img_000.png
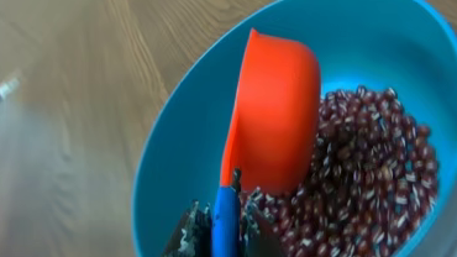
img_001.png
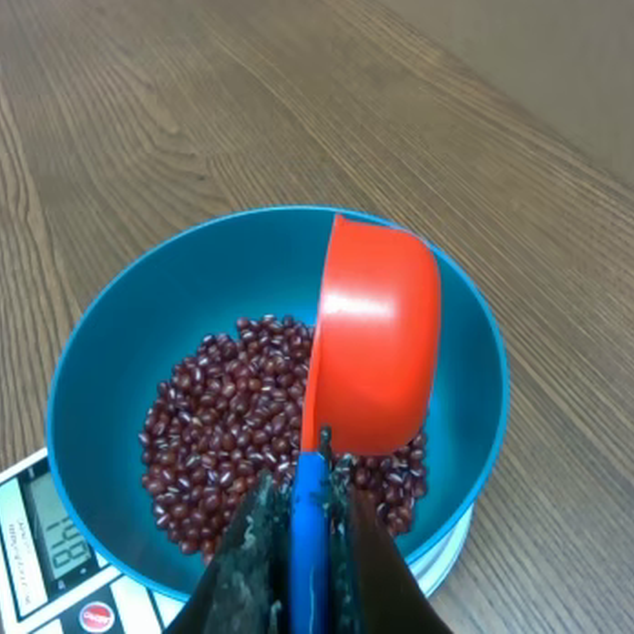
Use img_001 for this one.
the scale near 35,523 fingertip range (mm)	232
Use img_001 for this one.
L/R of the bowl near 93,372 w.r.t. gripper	left
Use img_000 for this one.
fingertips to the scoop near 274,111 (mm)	right 13, up 5, forward 51
